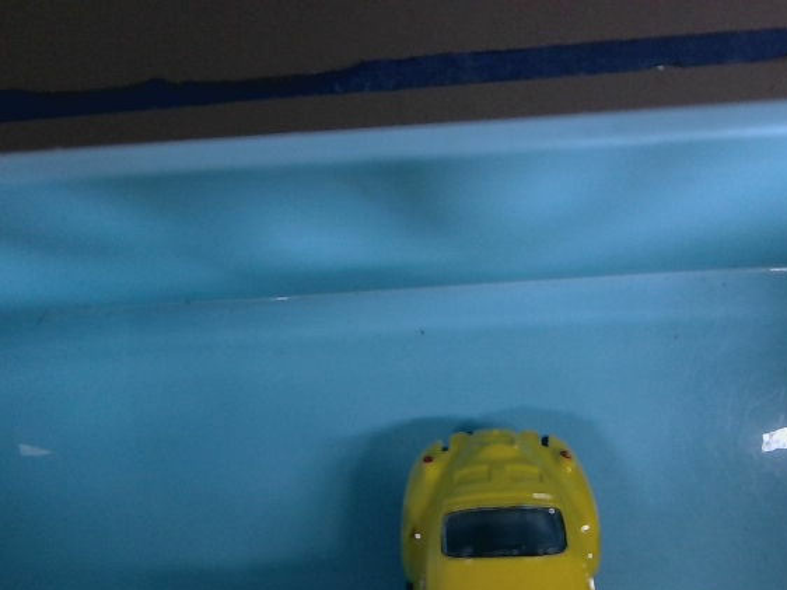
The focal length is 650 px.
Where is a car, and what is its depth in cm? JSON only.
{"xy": [500, 568], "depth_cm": 12.6}
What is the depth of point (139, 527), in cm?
18.6
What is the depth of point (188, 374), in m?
0.187
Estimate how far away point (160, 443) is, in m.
0.187
